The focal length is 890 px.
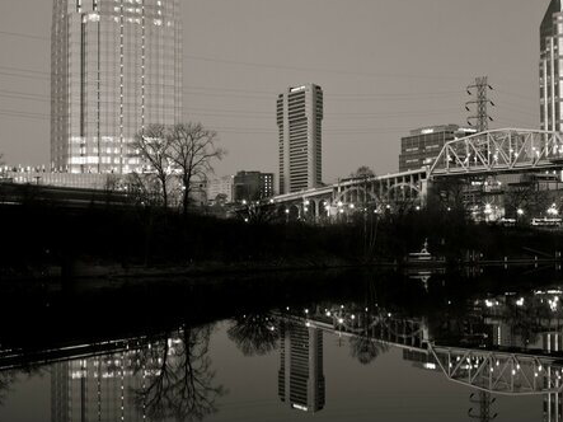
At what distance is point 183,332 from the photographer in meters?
34.0

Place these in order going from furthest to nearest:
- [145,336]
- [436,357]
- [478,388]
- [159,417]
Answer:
[145,336]
[436,357]
[478,388]
[159,417]

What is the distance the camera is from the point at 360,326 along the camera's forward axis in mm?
36634

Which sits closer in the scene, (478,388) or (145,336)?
(478,388)

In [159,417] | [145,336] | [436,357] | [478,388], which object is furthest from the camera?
[145,336]

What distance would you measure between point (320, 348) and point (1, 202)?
184 feet

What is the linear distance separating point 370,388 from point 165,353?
8131 millimetres

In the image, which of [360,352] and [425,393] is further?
[360,352]

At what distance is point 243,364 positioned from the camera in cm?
2613

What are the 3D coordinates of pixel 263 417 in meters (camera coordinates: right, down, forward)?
(-0.37, 4.31, 18.69)

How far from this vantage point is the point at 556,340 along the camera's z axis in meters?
31.0

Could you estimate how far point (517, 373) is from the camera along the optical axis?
24.0 metres

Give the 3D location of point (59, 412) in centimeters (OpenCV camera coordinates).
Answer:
(-473, 429, 1922)

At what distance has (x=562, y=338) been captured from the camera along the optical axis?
102 ft

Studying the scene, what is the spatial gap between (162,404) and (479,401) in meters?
7.06

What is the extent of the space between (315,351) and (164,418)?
430 inches

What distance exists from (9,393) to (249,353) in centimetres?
870

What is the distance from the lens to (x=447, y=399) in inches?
804

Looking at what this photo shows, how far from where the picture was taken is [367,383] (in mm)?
22564

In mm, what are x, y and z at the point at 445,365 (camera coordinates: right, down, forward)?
(4705, 4433, 25514)

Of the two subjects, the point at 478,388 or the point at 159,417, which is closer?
the point at 159,417

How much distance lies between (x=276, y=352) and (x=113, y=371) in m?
6.20

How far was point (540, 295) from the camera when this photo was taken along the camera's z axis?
177 feet
